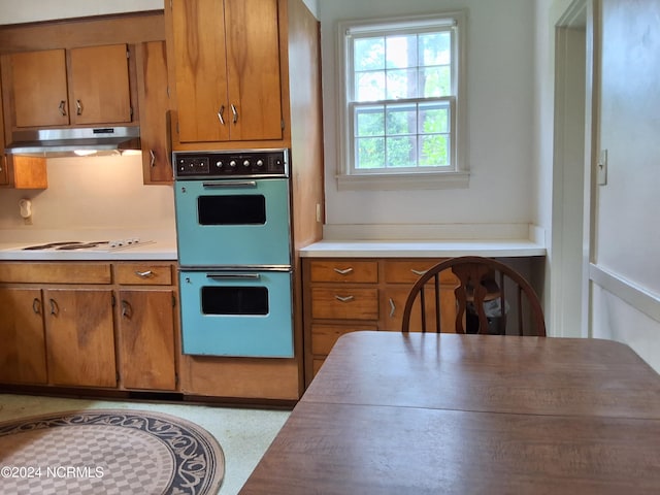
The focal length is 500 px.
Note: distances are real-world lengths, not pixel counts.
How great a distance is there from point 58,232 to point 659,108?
11.7ft

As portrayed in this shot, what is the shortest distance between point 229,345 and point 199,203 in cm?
79

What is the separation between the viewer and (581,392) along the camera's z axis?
41.3 inches

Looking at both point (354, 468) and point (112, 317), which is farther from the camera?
point (112, 317)

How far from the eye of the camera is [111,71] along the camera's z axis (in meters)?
3.00

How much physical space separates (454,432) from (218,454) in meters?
1.70

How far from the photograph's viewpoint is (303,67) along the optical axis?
2846mm

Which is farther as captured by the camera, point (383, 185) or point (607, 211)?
point (383, 185)

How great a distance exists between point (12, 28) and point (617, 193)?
348 centimetres

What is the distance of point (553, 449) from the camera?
83 centimetres

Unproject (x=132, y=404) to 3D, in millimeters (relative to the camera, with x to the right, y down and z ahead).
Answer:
(-1145, 912, 2893)

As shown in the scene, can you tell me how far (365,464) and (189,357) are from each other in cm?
221

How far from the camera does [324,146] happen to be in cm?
327

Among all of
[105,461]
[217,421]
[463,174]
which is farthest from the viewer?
[463,174]

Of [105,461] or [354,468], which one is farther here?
[105,461]

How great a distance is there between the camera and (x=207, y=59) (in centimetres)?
262

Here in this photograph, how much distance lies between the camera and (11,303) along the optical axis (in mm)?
2988

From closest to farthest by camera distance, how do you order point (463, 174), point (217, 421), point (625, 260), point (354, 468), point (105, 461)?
point (354, 468)
point (625, 260)
point (105, 461)
point (217, 421)
point (463, 174)

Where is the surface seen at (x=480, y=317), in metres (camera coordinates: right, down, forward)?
(0.50, 0.23, 1.65)

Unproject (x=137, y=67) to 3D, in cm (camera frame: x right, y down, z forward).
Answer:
(-115, -107, 297)

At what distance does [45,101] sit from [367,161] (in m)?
2.04

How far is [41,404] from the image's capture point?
116 inches

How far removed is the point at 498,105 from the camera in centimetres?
305
